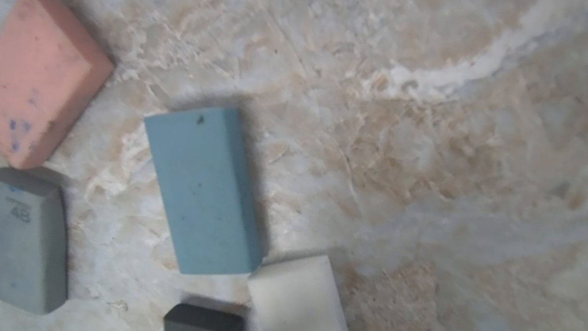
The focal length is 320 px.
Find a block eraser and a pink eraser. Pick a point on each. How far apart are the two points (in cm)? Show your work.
Block eraser: at (196, 139), depth: about 8.6 cm
Pink eraser: at (43, 74), depth: about 8.9 cm
Offset in the image plane: about 4.7 cm
Depth offset = 8.9 - 8.6 = 0.3 cm
Distance = sqrt(offset in the image plane^2 + depth offset^2) = sqrt(4.7^2 + 0.3^2) = 4.7 cm
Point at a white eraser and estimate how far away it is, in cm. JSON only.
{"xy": [292, 289], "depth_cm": 9.5}
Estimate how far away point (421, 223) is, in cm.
9.1
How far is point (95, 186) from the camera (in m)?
0.108
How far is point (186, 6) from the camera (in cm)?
8.7
